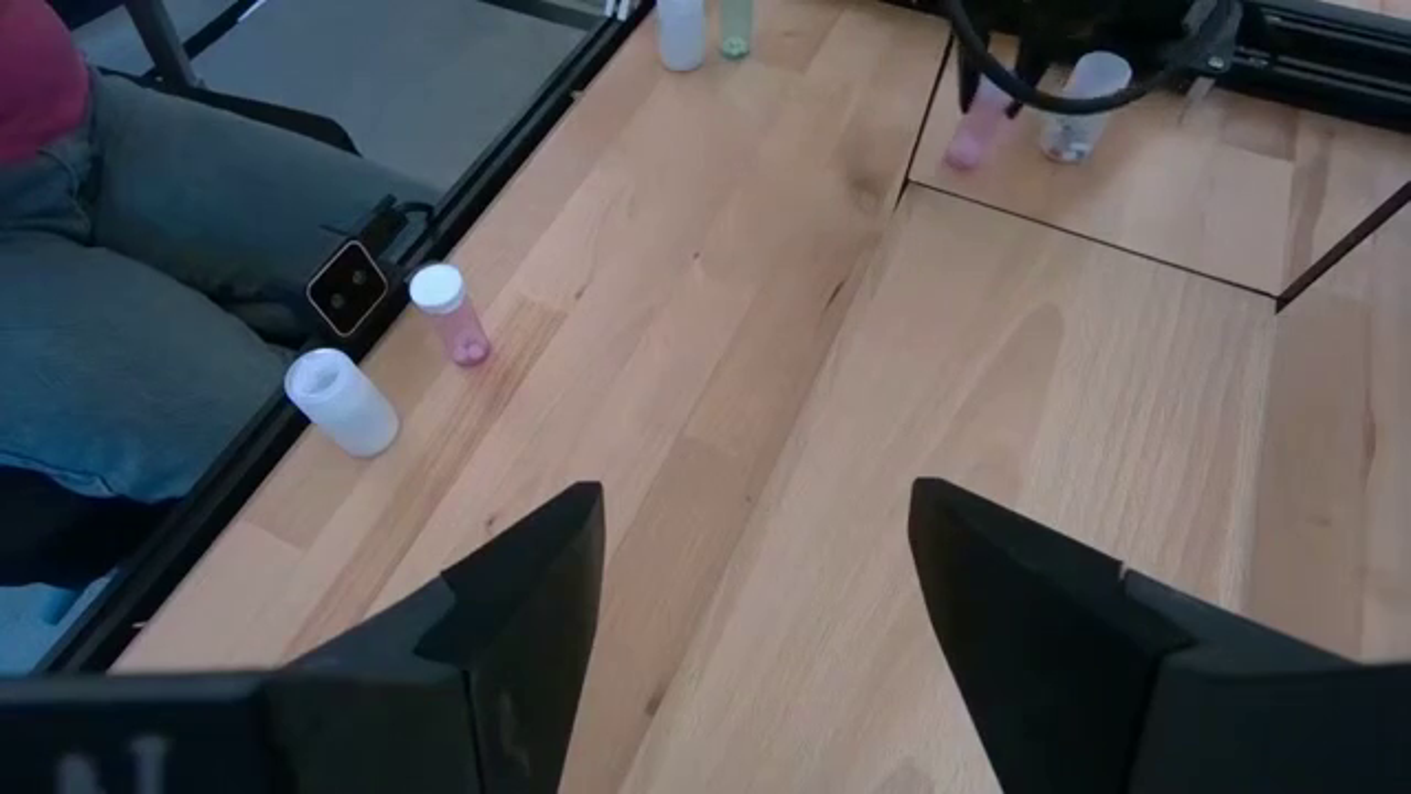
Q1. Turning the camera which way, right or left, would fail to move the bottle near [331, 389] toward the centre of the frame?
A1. Right.

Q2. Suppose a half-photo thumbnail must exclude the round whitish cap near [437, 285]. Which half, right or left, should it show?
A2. Right.

